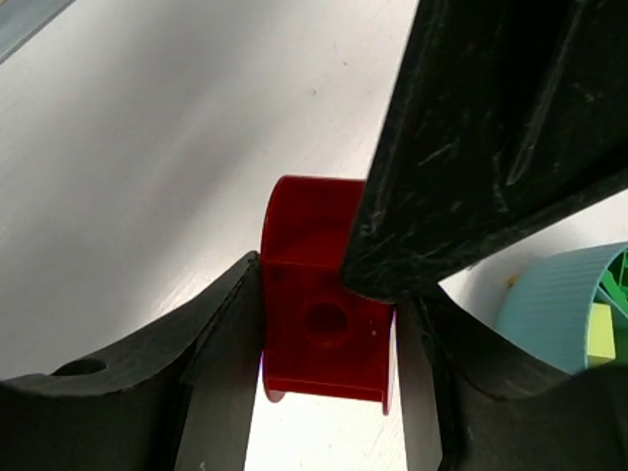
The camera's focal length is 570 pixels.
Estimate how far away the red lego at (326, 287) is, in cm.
14.2
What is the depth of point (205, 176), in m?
0.322
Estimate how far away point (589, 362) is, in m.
0.319
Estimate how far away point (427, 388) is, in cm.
8.4
